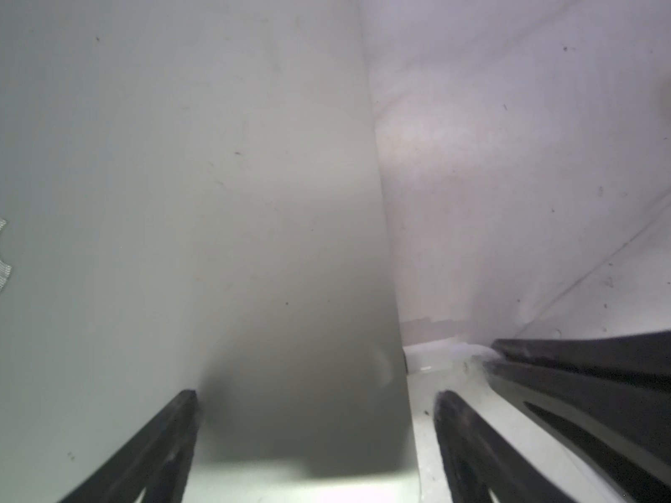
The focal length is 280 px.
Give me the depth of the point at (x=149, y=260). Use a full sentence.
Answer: Judging by eye, the point at (x=149, y=260) is 104 mm from the camera.
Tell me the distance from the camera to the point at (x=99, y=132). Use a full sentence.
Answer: The range from the camera to the point at (x=99, y=132) is 104 mm.
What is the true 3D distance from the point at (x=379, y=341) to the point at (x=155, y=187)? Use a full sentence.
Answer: The straight-line distance between the point at (x=379, y=341) and the point at (x=155, y=187) is 104 mm.
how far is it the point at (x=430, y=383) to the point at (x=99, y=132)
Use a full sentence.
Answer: From the point at (x=430, y=383) to the point at (x=99, y=132) it is 165 mm.
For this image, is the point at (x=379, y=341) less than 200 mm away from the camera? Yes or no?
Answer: Yes
